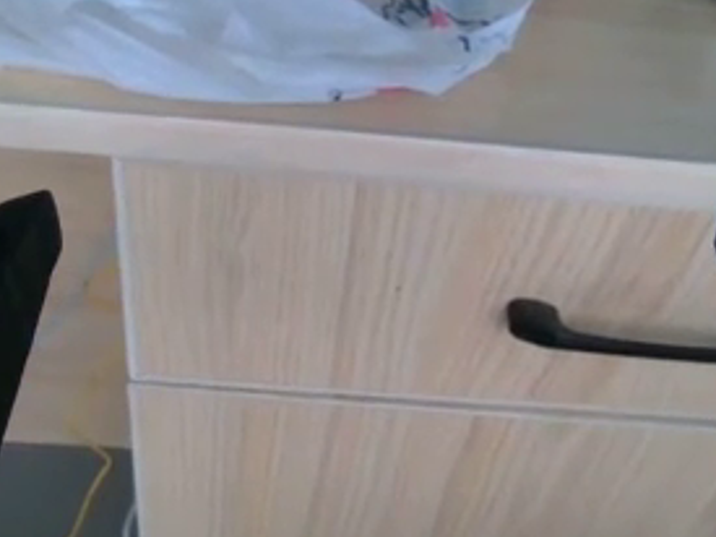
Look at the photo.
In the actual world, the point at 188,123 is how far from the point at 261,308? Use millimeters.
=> 97 millimeters.
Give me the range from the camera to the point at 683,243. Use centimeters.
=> 34.4 centimeters.
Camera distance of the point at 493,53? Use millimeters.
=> 322 millimeters.
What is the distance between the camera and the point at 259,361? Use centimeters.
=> 39.0 centimeters.
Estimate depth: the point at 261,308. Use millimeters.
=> 365 millimeters.
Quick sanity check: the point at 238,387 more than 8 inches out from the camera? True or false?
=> True.
